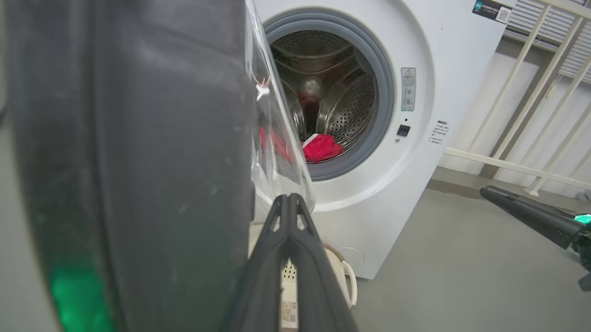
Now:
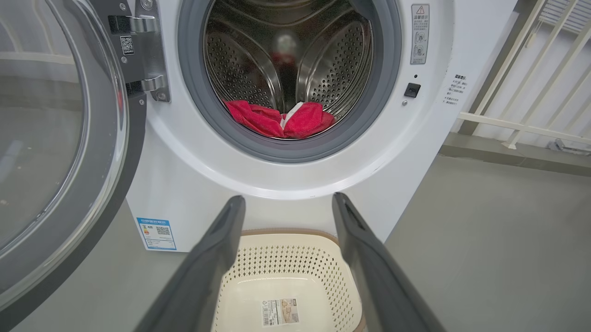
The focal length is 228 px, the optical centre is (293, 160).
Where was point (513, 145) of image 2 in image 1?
[535, 192]
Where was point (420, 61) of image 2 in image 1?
[409, 109]
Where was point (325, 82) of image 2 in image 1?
[342, 119]
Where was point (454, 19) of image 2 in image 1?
[433, 80]
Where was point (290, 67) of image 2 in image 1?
[313, 105]
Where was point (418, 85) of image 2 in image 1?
[408, 127]
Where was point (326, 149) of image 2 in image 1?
[332, 171]
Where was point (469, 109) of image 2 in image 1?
[489, 154]
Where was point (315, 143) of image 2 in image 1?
[324, 166]
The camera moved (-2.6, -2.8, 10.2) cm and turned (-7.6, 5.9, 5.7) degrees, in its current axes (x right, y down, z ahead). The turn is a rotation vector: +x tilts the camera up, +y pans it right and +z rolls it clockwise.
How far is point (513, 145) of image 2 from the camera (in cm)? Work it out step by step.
Match in image 1: (535, 192)
Lens distortion: too large to triangulate
Depth by eye: about 135.7 cm
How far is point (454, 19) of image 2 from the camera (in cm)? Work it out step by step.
Match in image 1: (433, 80)
Lens distortion: too large to triangulate
Depth by eye: about 29.2 cm
